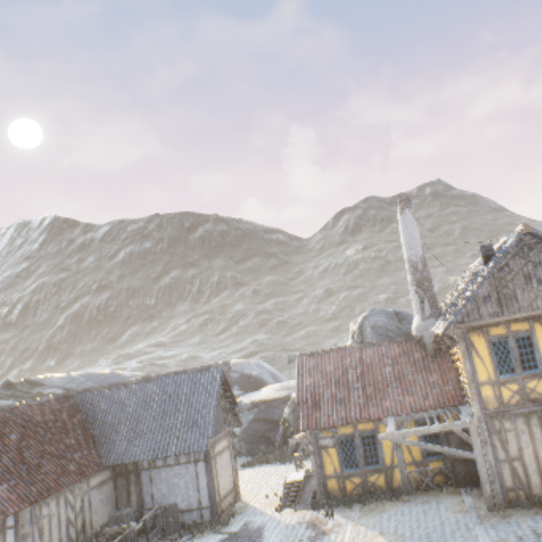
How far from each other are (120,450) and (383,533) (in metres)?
11.2

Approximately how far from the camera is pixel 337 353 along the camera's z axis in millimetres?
23312

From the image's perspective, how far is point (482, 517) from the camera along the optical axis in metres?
16.4

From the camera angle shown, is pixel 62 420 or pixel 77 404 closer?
pixel 62 420

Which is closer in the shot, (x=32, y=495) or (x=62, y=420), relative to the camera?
(x=32, y=495)

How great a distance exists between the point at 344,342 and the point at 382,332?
4163cm

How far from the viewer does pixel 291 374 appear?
62.4 m

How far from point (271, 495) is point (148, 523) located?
5218 mm

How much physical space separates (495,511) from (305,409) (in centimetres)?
798

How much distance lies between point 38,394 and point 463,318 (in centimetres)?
3253

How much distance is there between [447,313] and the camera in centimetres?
1940

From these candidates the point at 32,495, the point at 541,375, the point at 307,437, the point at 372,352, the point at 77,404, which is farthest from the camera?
the point at 77,404

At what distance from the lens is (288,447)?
102 ft

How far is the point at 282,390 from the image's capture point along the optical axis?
4144cm

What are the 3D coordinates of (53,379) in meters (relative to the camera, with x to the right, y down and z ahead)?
(-15.71, 7.84, 40.65)

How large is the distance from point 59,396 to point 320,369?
38.8 feet

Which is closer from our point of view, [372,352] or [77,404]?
[372,352]

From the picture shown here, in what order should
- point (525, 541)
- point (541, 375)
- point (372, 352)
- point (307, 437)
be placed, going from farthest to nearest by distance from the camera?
1. point (372, 352)
2. point (307, 437)
3. point (541, 375)
4. point (525, 541)

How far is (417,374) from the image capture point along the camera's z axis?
70.4 feet

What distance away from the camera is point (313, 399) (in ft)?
72.1

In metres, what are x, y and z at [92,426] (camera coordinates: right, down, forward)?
(-7.50, 6.68, 23.87)

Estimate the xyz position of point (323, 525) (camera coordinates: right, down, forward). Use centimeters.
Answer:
(202, 902, 1896)

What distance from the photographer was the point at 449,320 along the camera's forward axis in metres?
16.9
